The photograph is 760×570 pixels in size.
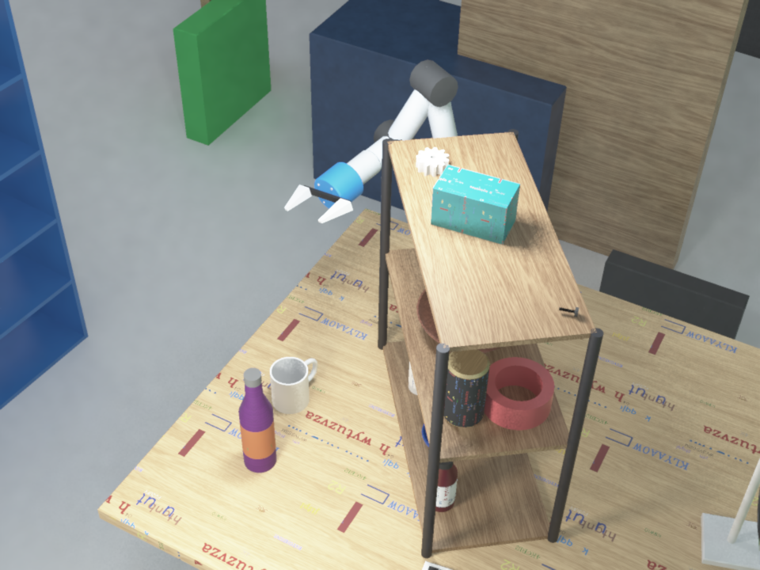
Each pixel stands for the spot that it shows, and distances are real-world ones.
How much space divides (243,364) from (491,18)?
167.4 centimetres

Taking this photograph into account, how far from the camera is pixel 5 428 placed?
3.121 meters

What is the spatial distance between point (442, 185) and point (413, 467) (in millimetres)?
576

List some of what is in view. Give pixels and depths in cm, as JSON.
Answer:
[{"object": "gear", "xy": [432, 161], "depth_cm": 178.3}, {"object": "mug", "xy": [291, 384], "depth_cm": 201.3}]

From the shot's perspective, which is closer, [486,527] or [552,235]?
[552,235]

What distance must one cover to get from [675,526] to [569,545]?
0.639 feet

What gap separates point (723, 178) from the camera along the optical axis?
4.050 meters

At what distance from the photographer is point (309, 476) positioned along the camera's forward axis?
1961mm

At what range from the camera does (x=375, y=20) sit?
365.6 cm

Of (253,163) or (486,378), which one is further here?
(253,163)

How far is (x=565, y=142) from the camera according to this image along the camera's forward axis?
351.2cm

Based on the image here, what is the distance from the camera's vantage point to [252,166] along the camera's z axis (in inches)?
159.65

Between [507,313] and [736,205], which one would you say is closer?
[507,313]

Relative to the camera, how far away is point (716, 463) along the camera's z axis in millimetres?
1998

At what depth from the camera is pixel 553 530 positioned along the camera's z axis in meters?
1.843

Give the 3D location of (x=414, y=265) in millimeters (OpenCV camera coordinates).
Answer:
(63, -36, 1998)

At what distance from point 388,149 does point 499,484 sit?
2.059 feet

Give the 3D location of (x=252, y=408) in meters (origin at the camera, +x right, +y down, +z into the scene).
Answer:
(-0.219, 0.212, 1.859)
